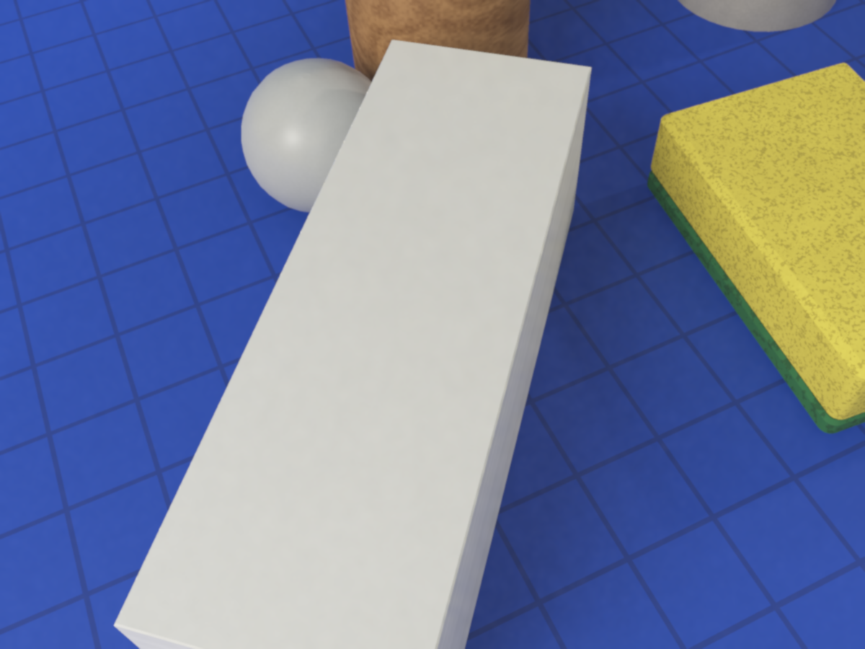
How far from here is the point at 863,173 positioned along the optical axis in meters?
0.223

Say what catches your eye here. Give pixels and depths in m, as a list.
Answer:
- sponge (781, 224): 0.214 m

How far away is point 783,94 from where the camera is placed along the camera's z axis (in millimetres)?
241

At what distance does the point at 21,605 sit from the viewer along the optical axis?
19.6 centimetres

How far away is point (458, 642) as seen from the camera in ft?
0.552

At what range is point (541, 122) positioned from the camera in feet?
0.669

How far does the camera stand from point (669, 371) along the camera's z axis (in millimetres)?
224

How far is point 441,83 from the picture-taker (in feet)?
0.700

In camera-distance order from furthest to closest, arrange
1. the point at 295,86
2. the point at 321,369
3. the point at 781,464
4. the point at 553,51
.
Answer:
the point at 553,51, the point at 295,86, the point at 781,464, the point at 321,369

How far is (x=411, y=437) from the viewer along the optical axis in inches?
6.21

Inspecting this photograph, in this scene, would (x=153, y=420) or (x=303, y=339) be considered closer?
(x=303, y=339)

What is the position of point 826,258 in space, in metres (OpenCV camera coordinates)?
(0.093, -0.016, 0.207)

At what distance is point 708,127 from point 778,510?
0.101 metres

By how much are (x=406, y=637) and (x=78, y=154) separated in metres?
0.207

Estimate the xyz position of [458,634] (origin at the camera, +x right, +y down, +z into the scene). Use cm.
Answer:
(0.5, 5.8, 16.5)

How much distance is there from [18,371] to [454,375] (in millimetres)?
133

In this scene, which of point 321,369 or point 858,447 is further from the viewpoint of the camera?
point 858,447

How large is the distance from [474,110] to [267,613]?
0.123 meters
